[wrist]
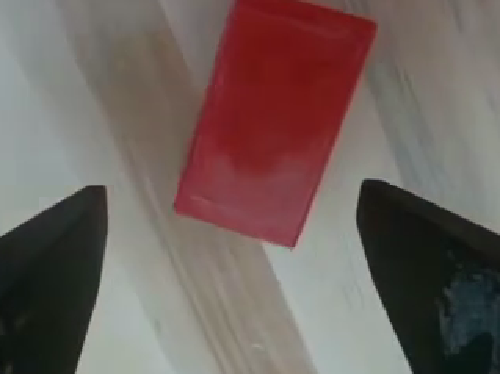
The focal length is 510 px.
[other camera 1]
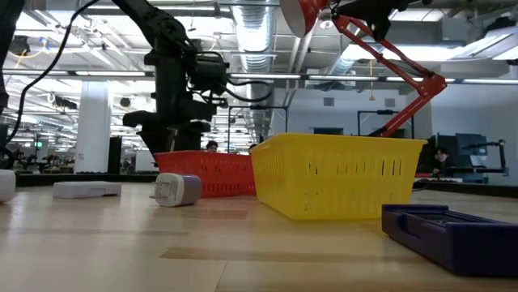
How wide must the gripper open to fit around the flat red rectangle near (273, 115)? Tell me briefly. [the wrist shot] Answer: Width-wise, the flat red rectangle near (273, 115) comes in at 33 mm.
